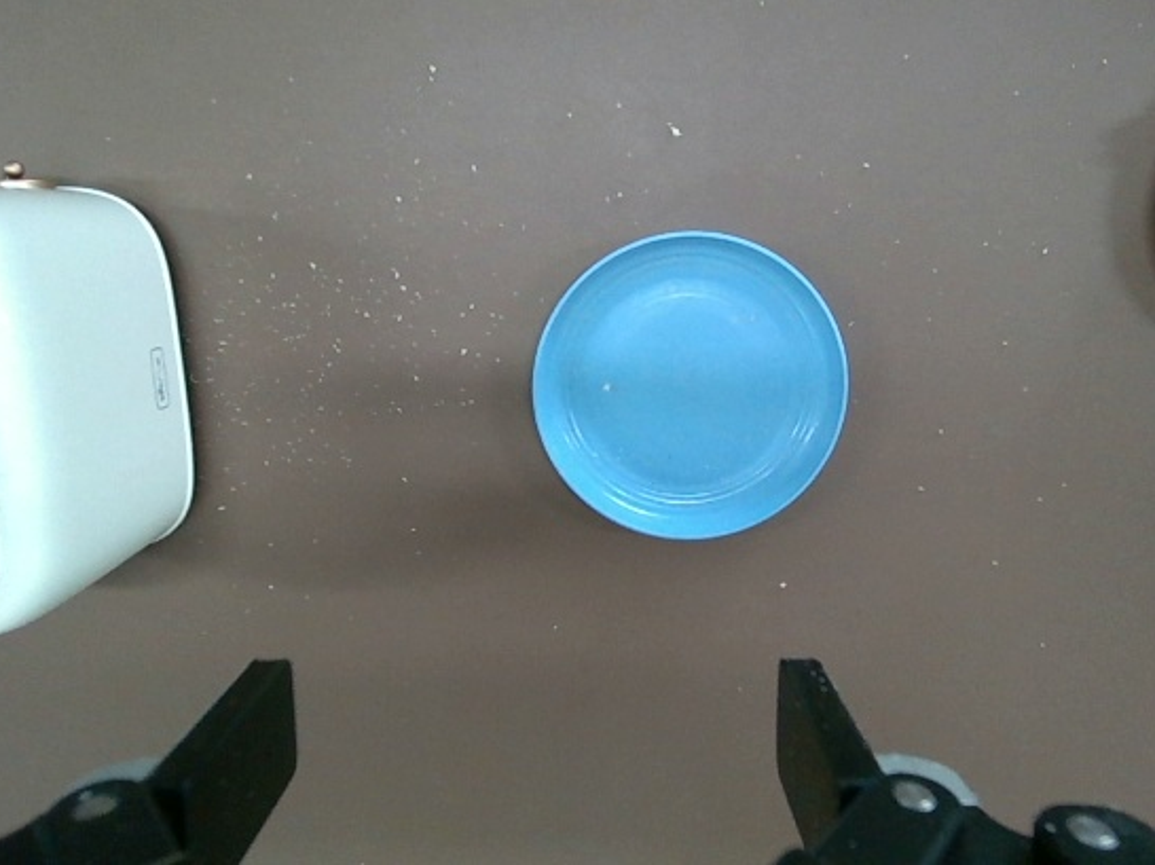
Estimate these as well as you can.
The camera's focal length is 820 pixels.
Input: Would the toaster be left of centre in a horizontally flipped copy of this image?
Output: No.
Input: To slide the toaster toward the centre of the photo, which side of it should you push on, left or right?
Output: Left.
